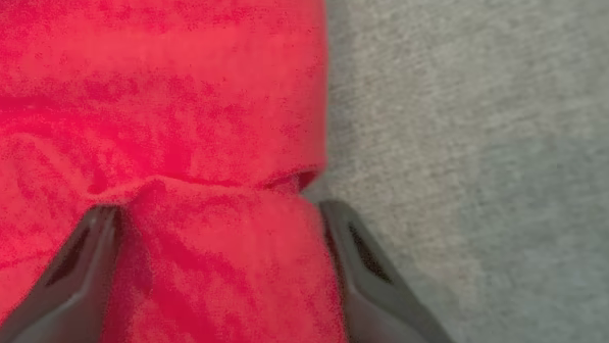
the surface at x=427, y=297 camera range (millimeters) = 100
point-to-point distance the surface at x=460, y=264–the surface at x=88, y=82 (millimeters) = 88
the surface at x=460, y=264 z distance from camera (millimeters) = 100
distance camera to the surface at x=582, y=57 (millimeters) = 99
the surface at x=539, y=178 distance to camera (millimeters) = 99
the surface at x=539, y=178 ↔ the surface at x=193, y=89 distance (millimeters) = 67
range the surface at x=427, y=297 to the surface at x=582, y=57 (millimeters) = 50
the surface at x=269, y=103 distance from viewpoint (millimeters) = 103
